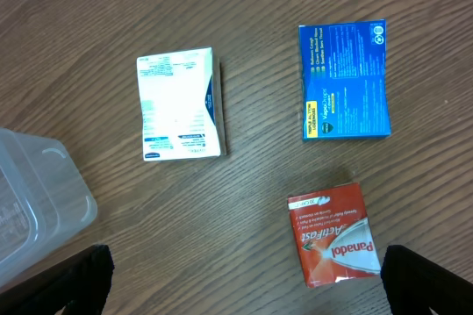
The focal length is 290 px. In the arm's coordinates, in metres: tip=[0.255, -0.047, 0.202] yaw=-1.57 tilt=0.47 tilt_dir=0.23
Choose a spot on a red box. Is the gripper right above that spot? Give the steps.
Red box: pixel (338, 255)
Spot straight below the gripper: (266, 193)
Error right in the picture ≈ 0.069 m
Error up in the picture ≈ -0.054 m
Picture right, in the arm's axes = (cos(yaw), sin(yaw)) = (cos(-1.57), sin(-1.57)) = (0.001, -1.000)
Picture up, in the arm's axes = (-sin(yaw), cos(yaw)) = (1.000, 0.001)
Move = error right × picture right + error up × picture up = 0.069 × (0.001, -1.000) + (-0.054) × (1.000, 0.001) = (-0.054, -0.069) m
New position = tip + move = (0.255, -0.047) + (-0.054, -0.069) = (0.201, -0.116) m
Distance to move = √((-0.054)² + (-0.069)²) = 0.088 m
Lined up (within 0.02 m)? 0.088 ≥ 0.02, so no
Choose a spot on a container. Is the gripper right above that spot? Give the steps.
Container: pixel (30, 203)
Spot straight below the gripper: (266, 193)
Error right in the picture ≈ -0.195 m
Error up in the picture ≈ -0.003 m
Picture right, in the arm's axes = (cos(yaw), sin(yaw)) = (cos(-1.57), sin(-1.57)) = (0.001, -1.000)
Picture up, in the arm's axes = (-sin(yaw), cos(yaw)) = (1.000, 0.001)
Move = error right × picture right + error up × picture up = -0.195 × (0.001, -1.000) + (-0.003) × (1.000, 0.001) = (-0.003, 0.195) m
New position = tip + move = (0.255, -0.047) + (-0.003, 0.195) = (0.252, 0.148) m
Distance to move = √((-0.003)² + 0.195²) = 0.195 m
Lined up (within 0.02 m)? 0.195 ≥ 0.02, so no
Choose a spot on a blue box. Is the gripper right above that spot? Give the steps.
Blue box: pixel (342, 47)
Spot straight below the gripper: (266, 193)
Error right in the picture ≈ 0.074 m
Error up in the picture ≈ 0.144 m
Picture right, in the arm's axes = (cos(yaw), sin(yaw)) = (cos(-1.57), sin(-1.57)) = (0.001, -1.000)
Picture up, in the arm's axes = (-sin(yaw), cos(yaw)) = (1.000, 0.001)
Move = error right × picture right + error up × picture up = 0.074 × (0.001, -1.000) + 0.144 × (1.000, 0.001) = (0.144, -0.074) m
New position = tip + move = (0.255, -0.047) + (0.144, -0.074) = (0.399, -0.121) m
Distance to move = √(0.144² + (-0.074)²) = 0.162 m
Lined up (within 0.02 m)? 0.162 ≥ 0.02, so no
